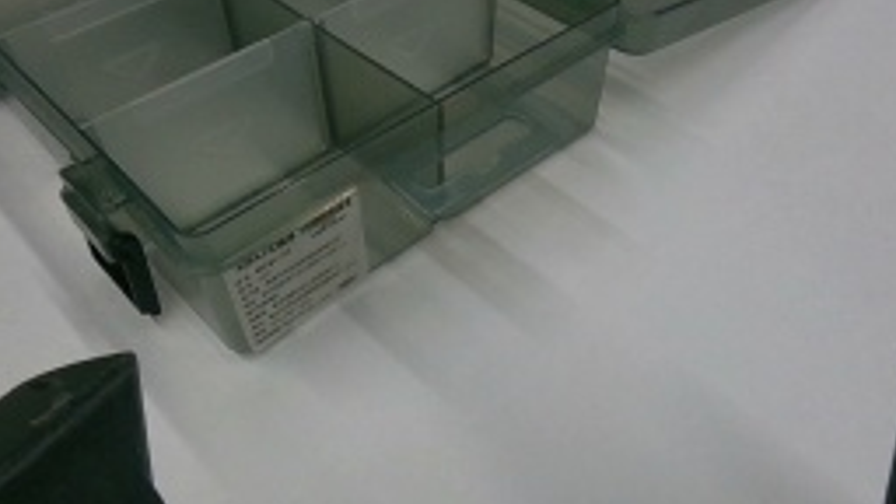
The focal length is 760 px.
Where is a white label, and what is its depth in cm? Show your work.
Position in the image: (299, 274)
Edges: (238, 314), (363, 230)
Size in pixels = √((363 - 238)² + (314 - 230)²) = 151 px
Actual size ≈ 3.4 cm
Depth = focal length × actual size / size in pixels = 760 × 3.4 / 151 = 17.1 cm
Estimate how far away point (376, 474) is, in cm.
16.0
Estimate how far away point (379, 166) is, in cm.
16.7
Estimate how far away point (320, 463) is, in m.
0.162
